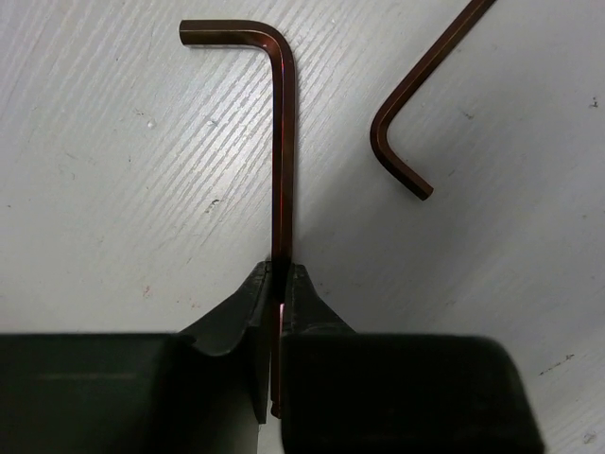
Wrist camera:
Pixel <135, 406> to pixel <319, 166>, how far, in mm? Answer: around 117 millimeters
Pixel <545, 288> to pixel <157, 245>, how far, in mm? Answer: around 156 millimeters
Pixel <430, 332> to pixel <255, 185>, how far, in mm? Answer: around 93 millimeters
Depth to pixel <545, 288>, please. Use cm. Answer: around 14.3 centimeters
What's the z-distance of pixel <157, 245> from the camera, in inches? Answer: around 6.1 inches
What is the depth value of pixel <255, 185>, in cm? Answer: around 14.4 centimeters
